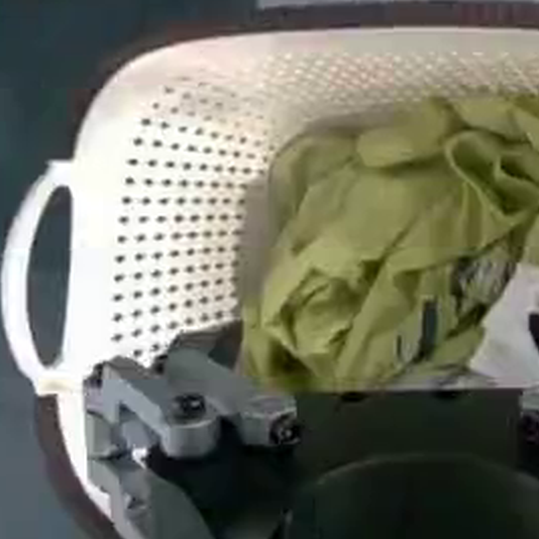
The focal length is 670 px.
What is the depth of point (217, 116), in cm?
39.2
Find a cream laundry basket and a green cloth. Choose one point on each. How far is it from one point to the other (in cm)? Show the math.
Cream laundry basket: pixel (196, 112), depth ~ 37.7 cm
Green cloth: pixel (430, 194), depth ~ 36.6 cm
Offset across the image ~ 13.9 cm
Depth offset = 37.7 - 36.6 = 1.1 cm
Straight-line distance = sqrt(offset across the image**2 + depth offset**2) = sqrt(13.9**2 + 1.1**2) = 13.9 cm
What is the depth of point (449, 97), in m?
0.351
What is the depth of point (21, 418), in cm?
57.0
